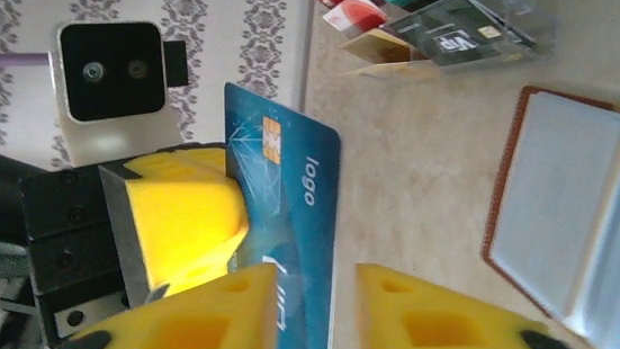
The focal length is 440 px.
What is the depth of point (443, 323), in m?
0.07
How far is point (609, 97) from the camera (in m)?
0.20
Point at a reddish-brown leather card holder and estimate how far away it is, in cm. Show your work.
Location: (584, 214)
Edge pixels: (579, 101), (579, 336)
Span in pixels = 336 - 101 = 235 px
Real span ~ 10.1 cm
Distance = focal length * real span / span in pixels = 440 * 10.1 / 235 = 18.9 cm
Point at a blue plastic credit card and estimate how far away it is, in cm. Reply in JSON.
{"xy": [297, 193], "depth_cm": 10.7}
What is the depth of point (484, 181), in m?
0.27
